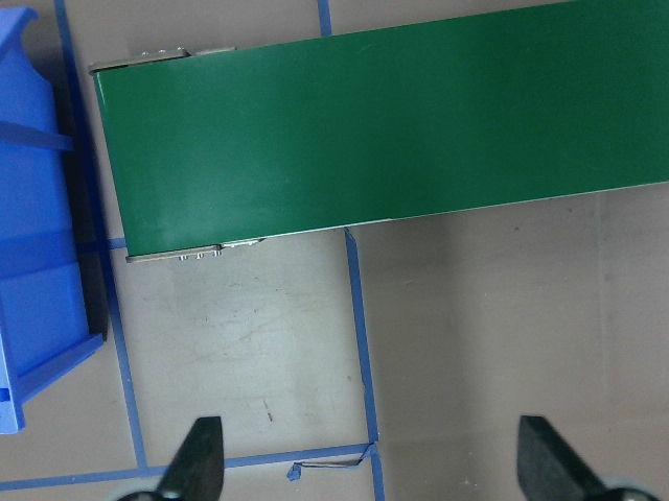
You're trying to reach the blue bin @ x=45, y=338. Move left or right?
Left
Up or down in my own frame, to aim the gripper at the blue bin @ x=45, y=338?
Down
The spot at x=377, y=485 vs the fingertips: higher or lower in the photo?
Lower
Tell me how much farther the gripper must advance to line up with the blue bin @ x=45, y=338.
About 239 millimeters
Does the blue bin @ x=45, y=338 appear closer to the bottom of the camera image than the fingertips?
No
